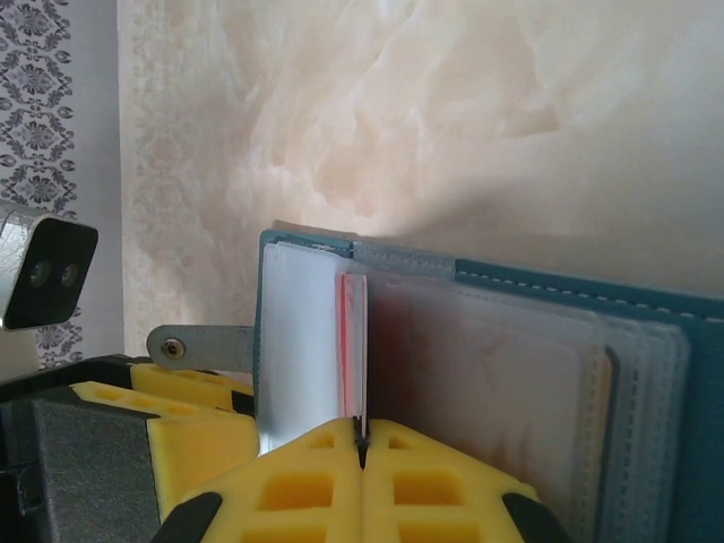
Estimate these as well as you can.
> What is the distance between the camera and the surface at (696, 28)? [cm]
6.4
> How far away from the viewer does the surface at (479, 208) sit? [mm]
97
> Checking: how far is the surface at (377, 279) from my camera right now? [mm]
121
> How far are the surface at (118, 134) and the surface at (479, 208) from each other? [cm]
57.4
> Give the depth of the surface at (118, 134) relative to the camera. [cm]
54.2
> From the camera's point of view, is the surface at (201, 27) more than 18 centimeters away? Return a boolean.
True
